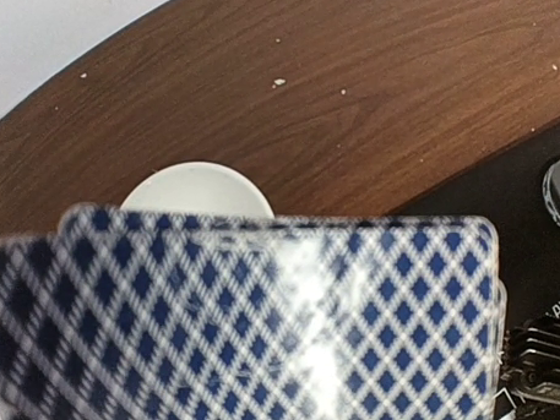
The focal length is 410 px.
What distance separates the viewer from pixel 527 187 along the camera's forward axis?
0.879 feet

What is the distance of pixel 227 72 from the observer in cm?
35.0

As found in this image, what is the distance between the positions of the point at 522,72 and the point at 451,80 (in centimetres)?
7.0

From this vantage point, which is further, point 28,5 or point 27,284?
point 28,5

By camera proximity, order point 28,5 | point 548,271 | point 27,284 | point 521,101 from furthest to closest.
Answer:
point 28,5 → point 521,101 → point 548,271 → point 27,284

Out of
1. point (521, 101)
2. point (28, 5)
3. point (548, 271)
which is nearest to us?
point (548, 271)

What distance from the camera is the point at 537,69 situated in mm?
303

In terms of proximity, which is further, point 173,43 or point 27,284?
point 173,43

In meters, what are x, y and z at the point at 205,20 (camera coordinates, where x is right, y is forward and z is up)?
(-0.078, 0.377, 0.187)

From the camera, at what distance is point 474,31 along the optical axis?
32.5cm

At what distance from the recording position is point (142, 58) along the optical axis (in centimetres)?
37.6

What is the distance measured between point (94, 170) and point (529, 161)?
1.190ft

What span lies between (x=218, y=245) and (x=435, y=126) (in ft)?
0.960

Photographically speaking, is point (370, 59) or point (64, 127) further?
point (64, 127)

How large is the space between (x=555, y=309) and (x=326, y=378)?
0.272 metres

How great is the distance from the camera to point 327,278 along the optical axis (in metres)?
0.049

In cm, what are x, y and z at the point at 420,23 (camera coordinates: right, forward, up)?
(12.4, 33.5, 17.2)

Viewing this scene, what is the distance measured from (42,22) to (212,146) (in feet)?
0.785

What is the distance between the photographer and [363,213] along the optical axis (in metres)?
0.290

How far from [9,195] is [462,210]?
16.28 inches

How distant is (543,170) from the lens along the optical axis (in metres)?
0.269

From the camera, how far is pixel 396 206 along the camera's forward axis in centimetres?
28.7

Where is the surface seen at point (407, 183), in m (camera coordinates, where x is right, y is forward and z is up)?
(0.093, 0.292, 0.020)
